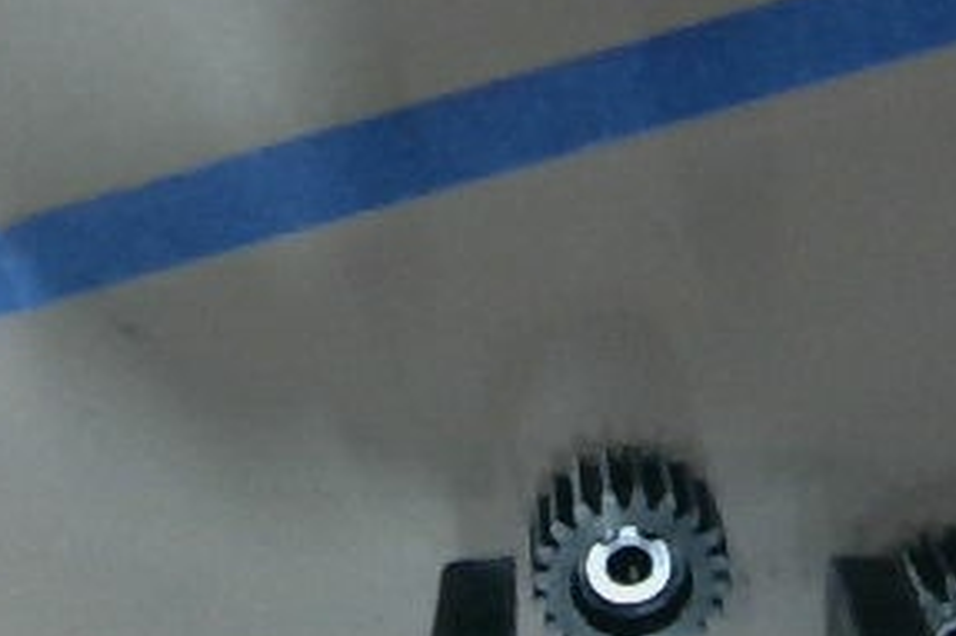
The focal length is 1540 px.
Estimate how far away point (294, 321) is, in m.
0.168
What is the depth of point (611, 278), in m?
0.168
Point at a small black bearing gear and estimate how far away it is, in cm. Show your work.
Position in the image: (627, 544)
Edges: (534, 557), (727, 557)
Size in pixels = 727 - 534 = 193 px
Real size: about 2.1 cm
Depth = focal length * real size / size in pixels = 1540 * 2.1 / 193 = 16.8 cm
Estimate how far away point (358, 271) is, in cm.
16.7
